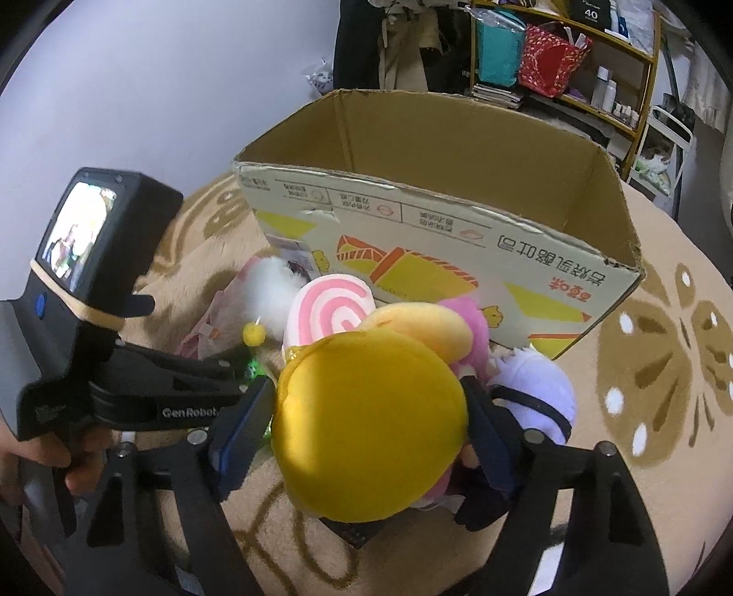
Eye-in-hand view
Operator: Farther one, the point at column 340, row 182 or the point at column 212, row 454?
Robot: The point at column 340, row 182
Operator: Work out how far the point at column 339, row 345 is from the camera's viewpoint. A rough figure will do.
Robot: 10 cm
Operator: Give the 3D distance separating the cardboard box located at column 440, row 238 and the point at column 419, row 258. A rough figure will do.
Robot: 2 cm
